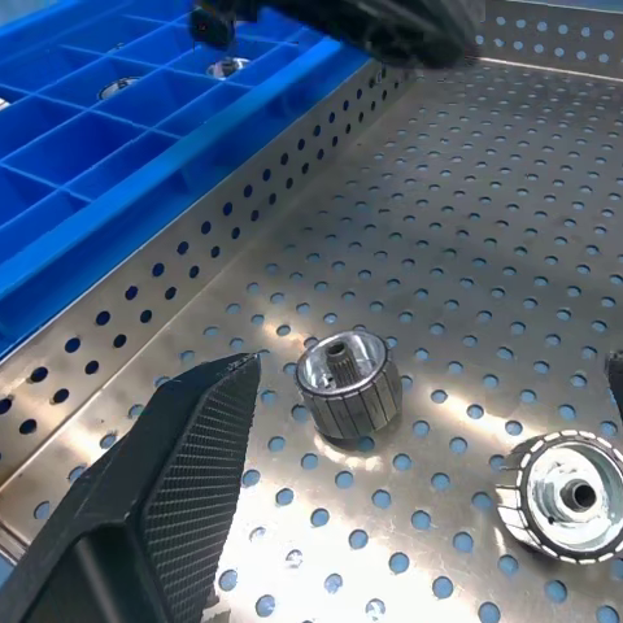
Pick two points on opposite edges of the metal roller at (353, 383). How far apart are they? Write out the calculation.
True size: about 3.8 cm
Edge pixels: (306, 405), (393, 365)
Size in pixels = sqrt((393 - 306)^2 + (405 - 365)^2) = 96 px
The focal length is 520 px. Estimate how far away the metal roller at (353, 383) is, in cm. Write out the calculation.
Distance = focal length * true size / size in pixels = 520 * 3.8 / 96 = 20.6 cm
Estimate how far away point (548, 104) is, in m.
0.395
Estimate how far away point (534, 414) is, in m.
0.222
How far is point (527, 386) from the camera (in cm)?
23.1
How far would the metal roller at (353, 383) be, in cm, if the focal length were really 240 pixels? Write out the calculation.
Distance = focal length * true size / size in pixels = 240 * 3.8 / 96 = 9.5 cm
